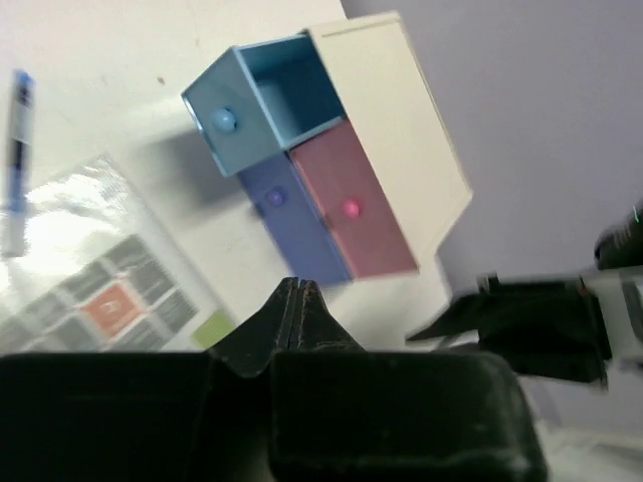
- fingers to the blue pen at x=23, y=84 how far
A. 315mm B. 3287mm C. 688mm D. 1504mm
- A
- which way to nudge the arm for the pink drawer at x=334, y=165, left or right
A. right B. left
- A
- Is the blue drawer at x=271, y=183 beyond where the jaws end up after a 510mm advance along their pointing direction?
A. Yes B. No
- B
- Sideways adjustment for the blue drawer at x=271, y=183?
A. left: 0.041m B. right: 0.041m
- A
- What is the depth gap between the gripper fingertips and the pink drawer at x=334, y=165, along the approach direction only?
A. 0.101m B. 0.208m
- B
